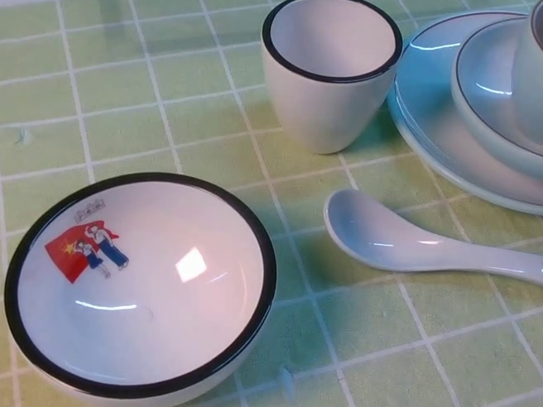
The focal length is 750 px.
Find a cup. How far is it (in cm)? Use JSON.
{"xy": [333, 43], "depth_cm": 44.0}
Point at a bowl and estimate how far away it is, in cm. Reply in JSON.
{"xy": [141, 281], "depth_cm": 37.1}
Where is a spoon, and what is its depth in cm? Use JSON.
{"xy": [384, 241], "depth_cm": 41.1}
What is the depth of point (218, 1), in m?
0.546
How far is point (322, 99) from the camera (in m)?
0.399
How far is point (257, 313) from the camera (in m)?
0.319
